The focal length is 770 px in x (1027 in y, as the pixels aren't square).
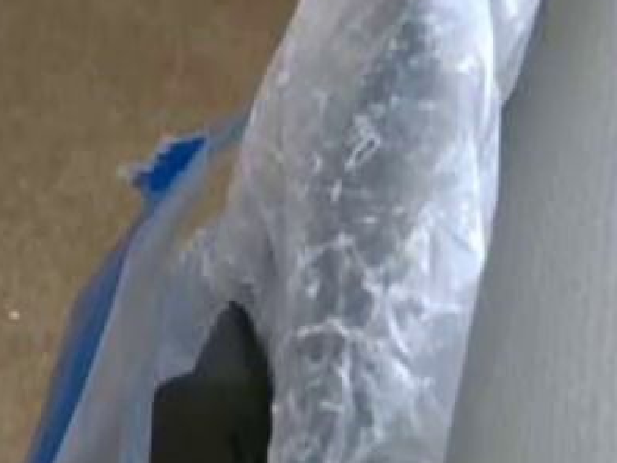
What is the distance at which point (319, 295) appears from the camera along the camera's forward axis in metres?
0.10

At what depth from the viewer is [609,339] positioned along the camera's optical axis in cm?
13.0

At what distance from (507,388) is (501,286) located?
0.01 meters

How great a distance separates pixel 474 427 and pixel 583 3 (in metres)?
0.06

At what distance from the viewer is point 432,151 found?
4.29 inches

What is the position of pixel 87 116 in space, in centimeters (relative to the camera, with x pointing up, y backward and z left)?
(7.2, -63.3, 18.4)

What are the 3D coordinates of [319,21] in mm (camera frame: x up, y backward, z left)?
(22, -115, -1)

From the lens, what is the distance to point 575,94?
14.3 cm

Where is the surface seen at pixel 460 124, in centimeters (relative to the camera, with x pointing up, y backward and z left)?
(1.0, -11.0, -2.0)

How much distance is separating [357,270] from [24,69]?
600mm

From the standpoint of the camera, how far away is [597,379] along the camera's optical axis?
0.427 feet

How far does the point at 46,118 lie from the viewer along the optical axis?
61.4cm

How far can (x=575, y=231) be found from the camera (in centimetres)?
13.7

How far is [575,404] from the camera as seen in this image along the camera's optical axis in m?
0.13

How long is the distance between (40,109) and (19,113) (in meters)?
0.02

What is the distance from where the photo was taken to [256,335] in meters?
0.13
